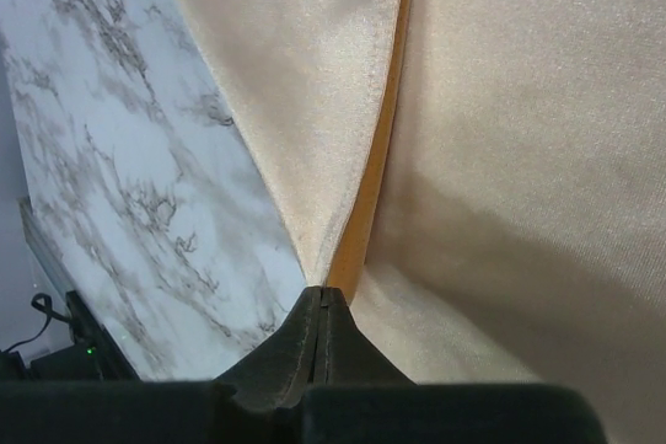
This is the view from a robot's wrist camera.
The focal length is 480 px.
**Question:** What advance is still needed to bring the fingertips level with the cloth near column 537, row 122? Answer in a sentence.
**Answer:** Ignoring sideways offset, the cloth near column 537, row 122 is ahead of the fingertips along the approach axis by 1.6 centimetres.

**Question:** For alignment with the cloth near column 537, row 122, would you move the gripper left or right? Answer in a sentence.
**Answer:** To line up with the cloth near column 537, row 122, the gripper must shift right.

